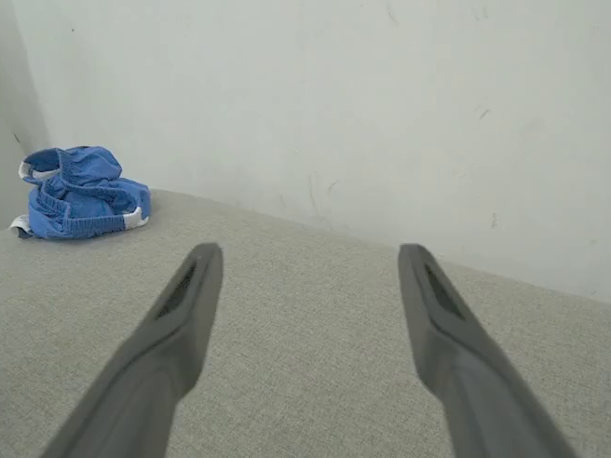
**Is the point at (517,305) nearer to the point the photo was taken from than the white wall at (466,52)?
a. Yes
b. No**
a. Yes

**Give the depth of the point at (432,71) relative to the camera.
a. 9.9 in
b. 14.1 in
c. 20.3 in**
c. 20.3 in

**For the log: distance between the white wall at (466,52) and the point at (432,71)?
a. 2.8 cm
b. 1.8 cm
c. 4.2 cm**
c. 4.2 cm

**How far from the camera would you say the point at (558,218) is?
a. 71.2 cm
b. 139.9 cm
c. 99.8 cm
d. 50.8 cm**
d. 50.8 cm

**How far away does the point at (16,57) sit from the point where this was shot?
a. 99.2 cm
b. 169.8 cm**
a. 99.2 cm

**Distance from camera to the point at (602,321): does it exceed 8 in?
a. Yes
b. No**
a. Yes

